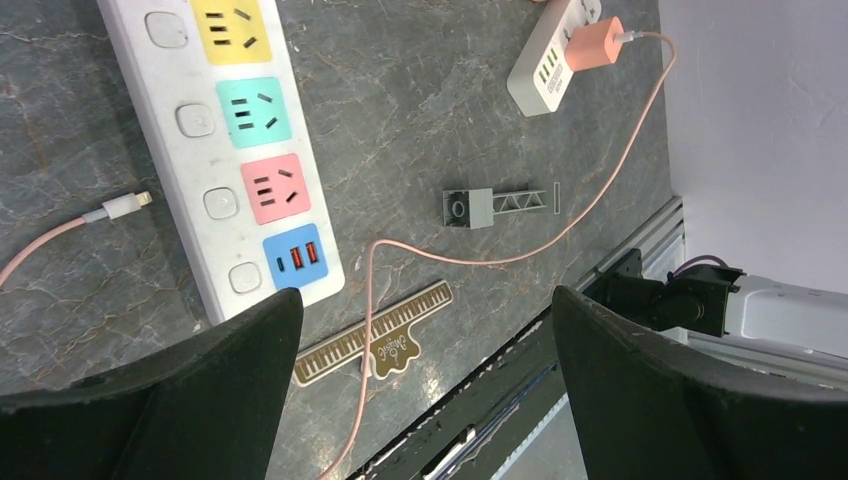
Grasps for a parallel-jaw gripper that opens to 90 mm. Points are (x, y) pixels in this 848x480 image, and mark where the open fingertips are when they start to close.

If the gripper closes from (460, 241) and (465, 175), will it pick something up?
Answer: Yes

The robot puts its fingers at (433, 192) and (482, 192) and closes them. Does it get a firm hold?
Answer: Yes

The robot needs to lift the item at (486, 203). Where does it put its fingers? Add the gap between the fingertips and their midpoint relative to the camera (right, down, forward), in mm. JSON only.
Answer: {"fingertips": [[433, 224], [480, 185]], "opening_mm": 67, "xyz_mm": [23, -32, 371]}

